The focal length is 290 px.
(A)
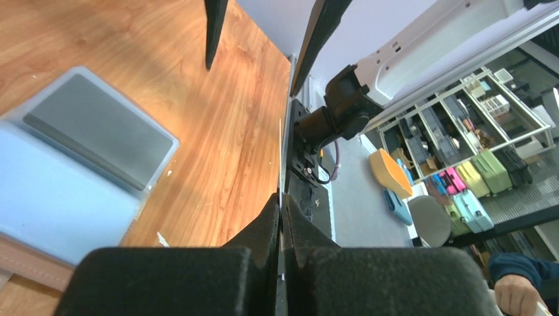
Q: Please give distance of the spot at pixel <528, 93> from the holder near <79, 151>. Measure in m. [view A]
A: 5.48 meters.
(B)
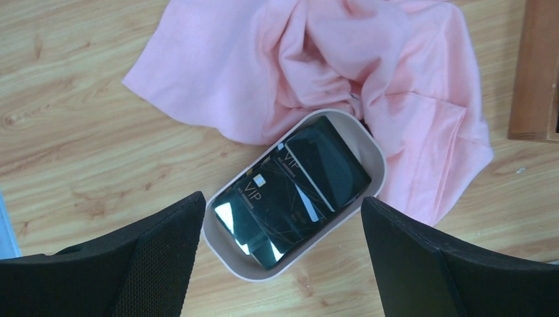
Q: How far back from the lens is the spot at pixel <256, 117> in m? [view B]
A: 0.29 meters.
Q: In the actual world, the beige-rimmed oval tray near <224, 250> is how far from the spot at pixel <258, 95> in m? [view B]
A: 0.16 meters.
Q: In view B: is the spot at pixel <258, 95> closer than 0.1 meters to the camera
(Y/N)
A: N.
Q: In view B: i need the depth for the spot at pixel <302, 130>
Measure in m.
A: 0.29 meters.
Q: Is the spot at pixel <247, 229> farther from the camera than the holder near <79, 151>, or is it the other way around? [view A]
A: The holder near <79, 151>.
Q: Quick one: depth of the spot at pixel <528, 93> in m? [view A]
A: 4.11 meters.
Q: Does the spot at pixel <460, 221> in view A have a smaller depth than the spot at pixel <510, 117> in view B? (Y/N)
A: N.
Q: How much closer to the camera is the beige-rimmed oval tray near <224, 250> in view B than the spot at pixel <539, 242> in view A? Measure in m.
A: 3.28 meters.
